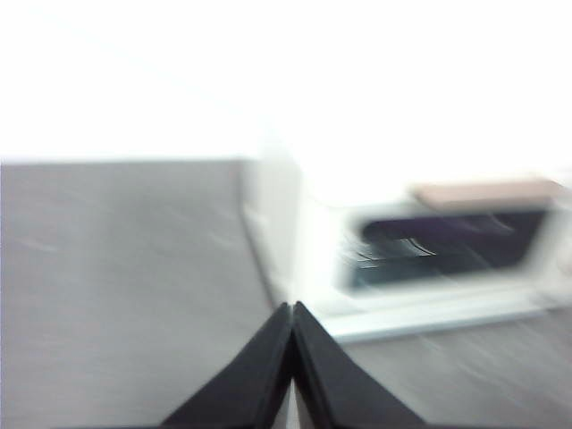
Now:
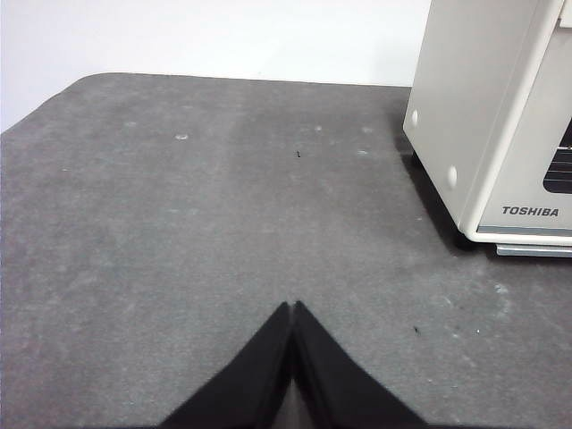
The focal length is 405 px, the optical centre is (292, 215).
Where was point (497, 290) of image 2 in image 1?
hidden
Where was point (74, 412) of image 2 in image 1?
out of view
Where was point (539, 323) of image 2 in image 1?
hidden
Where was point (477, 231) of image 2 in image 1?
hidden
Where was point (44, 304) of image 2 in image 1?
out of view
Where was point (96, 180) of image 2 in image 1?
out of view
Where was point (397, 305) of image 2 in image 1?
hidden
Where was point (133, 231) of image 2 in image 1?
[10, 370]
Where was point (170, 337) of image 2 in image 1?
out of view
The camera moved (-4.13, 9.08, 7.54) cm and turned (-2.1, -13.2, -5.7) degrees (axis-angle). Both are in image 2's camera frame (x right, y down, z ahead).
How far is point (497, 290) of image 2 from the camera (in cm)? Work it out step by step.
In image 1: hidden, so can't triangulate
Depth by eye ≈ 30.4 cm
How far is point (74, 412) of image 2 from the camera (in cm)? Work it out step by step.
In image 1: out of view, so can't triangulate
Depth by eye ≈ 21.3 cm
